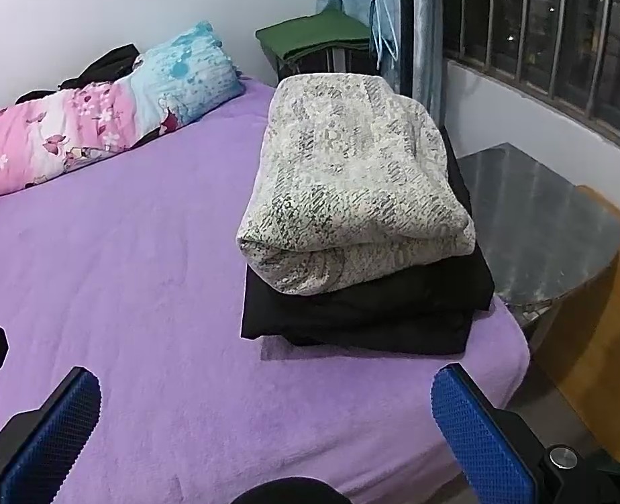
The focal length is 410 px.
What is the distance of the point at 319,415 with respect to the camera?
0.43 metres

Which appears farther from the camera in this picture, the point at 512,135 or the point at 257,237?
the point at 512,135

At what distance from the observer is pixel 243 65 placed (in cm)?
156.0

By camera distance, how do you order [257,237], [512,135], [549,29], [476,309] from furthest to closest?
1. [512,135]
2. [549,29]
3. [476,309]
4. [257,237]

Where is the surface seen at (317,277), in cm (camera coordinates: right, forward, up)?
(0.7, 41.1, -2.5)

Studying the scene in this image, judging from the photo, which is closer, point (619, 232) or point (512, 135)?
point (619, 232)

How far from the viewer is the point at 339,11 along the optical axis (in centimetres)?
161.2

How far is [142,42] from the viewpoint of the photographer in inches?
52.26

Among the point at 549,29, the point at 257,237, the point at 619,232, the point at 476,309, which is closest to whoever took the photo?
the point at 257,237

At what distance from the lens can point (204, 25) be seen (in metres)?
1.17

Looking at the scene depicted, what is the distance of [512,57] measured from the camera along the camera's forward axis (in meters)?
1.08

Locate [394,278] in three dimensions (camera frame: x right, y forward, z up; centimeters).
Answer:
(8.9, 42.9, -2.7)

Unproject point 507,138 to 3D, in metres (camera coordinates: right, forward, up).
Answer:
(0.631, 1.168, 0.355)

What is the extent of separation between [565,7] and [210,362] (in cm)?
113.6

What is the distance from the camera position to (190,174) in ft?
2.85

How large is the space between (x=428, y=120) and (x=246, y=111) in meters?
0.70

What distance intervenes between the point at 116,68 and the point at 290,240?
1.12m

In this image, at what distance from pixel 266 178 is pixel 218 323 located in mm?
229

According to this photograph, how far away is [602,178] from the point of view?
83.9cm

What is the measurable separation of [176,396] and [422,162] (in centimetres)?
39.8

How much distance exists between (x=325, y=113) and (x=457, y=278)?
0.25 metres

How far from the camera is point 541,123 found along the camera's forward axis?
1016 mm
